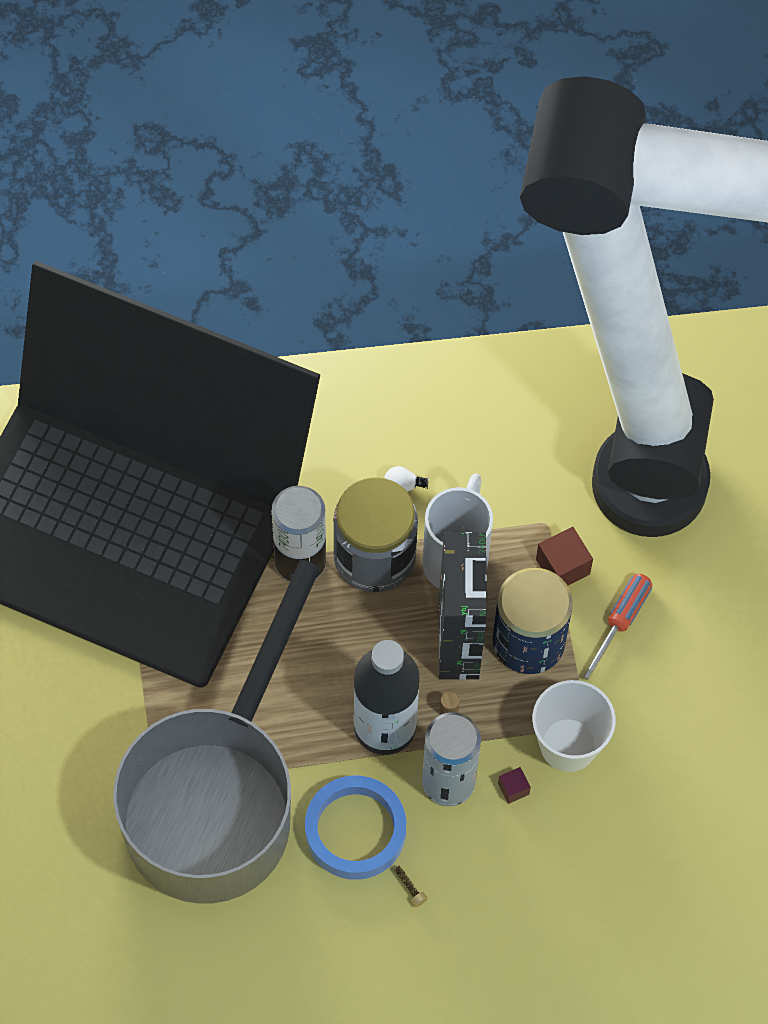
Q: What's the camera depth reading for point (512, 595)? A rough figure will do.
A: 2.8 m
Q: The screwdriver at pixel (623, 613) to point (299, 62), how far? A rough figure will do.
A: 1.3 m
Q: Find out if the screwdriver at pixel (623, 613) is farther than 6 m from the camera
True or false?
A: False
